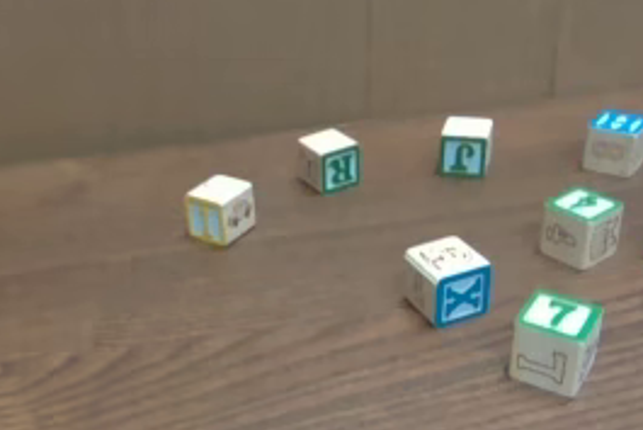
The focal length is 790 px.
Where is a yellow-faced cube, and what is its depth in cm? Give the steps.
Position in the image: (222, 207)
Edges: (219, 176), (219, 244)
Apparent size = 244 - 176 = 68 px
Physical size ≈ 4.1 cm
Distance = focal length × physical size / apparent size = 790 × 4.1 / 68 = 47.6 cm
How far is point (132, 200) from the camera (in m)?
0.544
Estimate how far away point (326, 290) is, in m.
0.428
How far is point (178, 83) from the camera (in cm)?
61.1
